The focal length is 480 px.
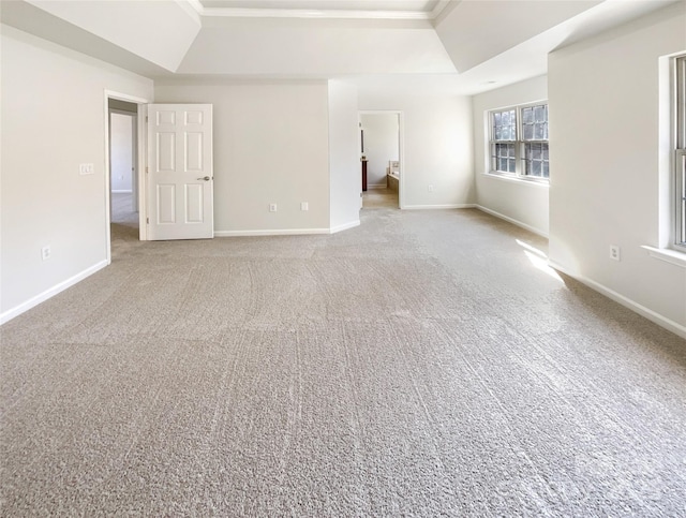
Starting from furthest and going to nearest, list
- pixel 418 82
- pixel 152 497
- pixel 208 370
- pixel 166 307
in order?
pixel 418 82, pixel 166 307, pixel 208 370, pixel 152 497

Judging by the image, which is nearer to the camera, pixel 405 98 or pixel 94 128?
pixel 94 128

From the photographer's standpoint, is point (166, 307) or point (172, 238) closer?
point (166, 307)

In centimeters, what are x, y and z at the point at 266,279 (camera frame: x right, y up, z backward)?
(-76, -20, -471)

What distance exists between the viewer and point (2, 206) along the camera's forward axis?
357 centimetres

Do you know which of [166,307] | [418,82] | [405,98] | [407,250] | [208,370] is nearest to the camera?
[208,370]

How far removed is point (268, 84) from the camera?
6742 millimetres

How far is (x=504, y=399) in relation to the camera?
2381 millimetres

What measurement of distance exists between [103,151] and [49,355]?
297 cm

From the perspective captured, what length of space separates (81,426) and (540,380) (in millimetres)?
2286

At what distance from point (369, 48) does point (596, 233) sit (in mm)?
3395

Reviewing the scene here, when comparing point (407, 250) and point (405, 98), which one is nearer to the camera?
point (407, 250)

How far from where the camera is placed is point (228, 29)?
210 inches

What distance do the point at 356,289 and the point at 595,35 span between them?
2923mm

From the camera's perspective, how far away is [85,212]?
192 inches

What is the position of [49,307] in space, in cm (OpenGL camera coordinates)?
(-240, -39, -391)

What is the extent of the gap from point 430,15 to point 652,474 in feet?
16.7

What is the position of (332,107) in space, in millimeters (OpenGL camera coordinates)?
(-149, 2212, -6992)

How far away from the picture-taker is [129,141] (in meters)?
13.7

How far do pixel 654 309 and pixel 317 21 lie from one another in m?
4.39

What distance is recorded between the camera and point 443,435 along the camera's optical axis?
2.08 metres

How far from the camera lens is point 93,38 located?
4.12 meters

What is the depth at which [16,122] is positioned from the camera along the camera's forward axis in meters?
3.71
